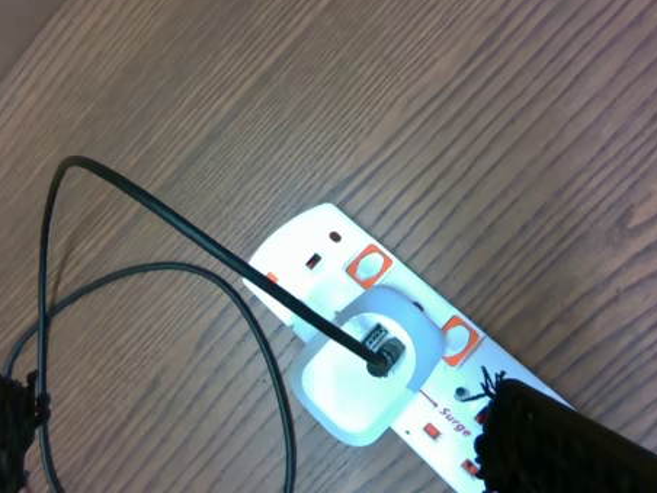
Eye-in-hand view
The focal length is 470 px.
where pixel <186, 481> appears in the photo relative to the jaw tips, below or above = below
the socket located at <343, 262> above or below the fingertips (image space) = above
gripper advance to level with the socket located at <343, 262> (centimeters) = 15
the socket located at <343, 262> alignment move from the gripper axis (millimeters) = 41 right and 47 down
